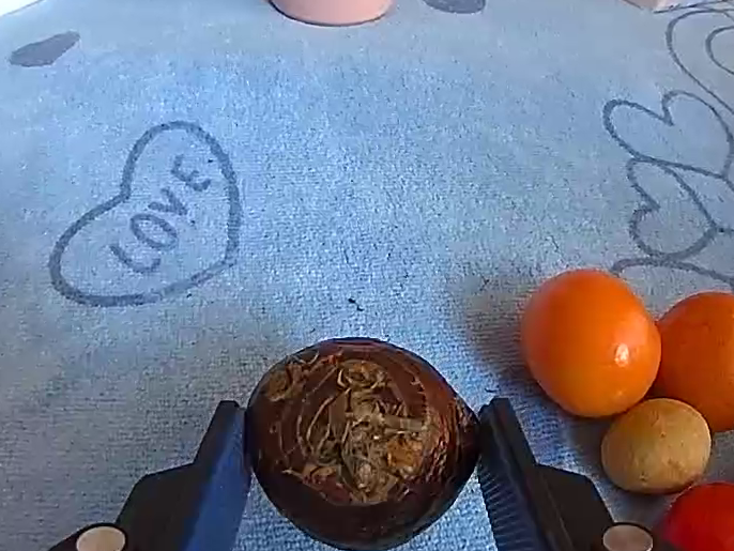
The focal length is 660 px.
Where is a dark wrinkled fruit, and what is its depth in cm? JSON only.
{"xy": [361, 442], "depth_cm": 10.6}
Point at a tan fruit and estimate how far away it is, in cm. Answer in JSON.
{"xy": [658, 447], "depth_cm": 14.3}
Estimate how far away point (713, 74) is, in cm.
32.0
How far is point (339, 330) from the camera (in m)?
0.180
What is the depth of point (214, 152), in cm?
22.6
